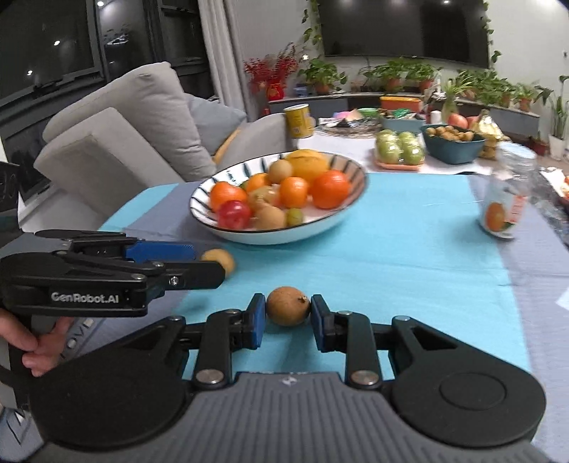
> Does point (439, 133) or point (314, 178) sit farther from the camera?
Probably point (439, 133).
> How far is point (426, 239) away from point (387, 141), in inches? Roughly is fine.
My estimate is 19 inches.
> Estimate depth: point (426, 239). In inches, please. Roughly is fine.
Close to 8 inches.
> Depth comparison between point (387, 141) and point (464, 320): which is farther?
Point (387, 141) sits farther back.
> Estimate the camera's range to point (342, 104). In inches, please. Roughly is fine.
Depth: 79 inches.
